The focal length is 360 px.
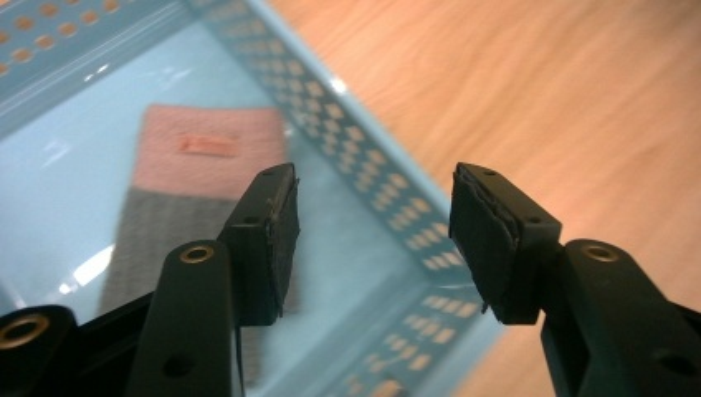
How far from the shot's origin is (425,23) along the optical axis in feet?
0.89

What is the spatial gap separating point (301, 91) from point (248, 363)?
0.16 m

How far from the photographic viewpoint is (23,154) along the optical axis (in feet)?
0.74

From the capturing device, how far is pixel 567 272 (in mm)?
68

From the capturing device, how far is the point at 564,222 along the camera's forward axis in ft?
0.80

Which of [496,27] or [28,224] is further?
[496,27]

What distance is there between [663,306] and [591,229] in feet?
0.71

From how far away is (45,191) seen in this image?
22.0 centimetres

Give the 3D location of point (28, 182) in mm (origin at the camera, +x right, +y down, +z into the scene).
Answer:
(-199, -10, 220)

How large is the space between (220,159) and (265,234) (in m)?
0.17

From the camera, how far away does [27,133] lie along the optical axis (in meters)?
0.23

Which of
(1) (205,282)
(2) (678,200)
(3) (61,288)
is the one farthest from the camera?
(2) (678,200)

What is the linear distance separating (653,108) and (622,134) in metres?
0.04

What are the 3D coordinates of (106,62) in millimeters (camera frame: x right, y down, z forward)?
(-166, -93, 242)

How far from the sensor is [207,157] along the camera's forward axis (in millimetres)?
233

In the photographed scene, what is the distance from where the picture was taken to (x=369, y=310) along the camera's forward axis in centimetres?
21.8

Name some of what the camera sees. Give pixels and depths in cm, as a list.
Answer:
- pouch [194, 194]: 22.7 cm
- basket floor [63, 181]: 22.2 cm

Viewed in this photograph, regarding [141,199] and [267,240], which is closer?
[267,240]
